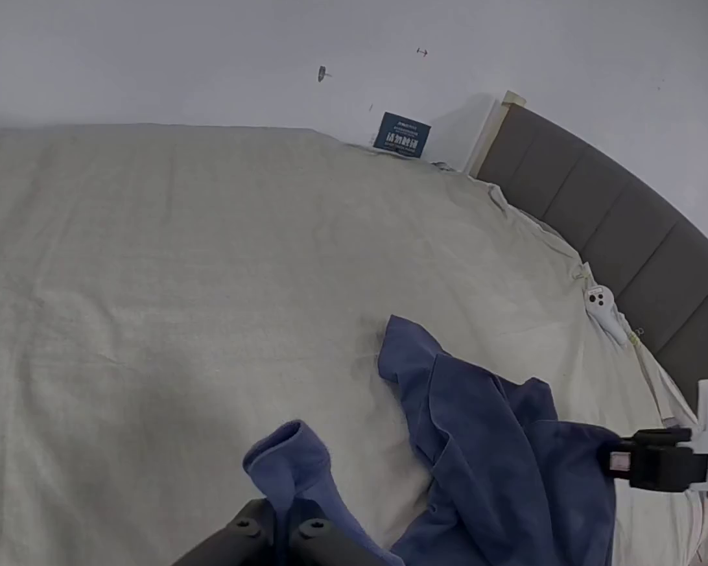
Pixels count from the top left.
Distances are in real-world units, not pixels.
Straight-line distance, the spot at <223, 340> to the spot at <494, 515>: 266 mm.
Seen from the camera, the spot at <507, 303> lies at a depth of 565 mm.
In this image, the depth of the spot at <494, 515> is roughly 219 mm.
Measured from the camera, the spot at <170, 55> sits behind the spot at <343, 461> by 461 mm.
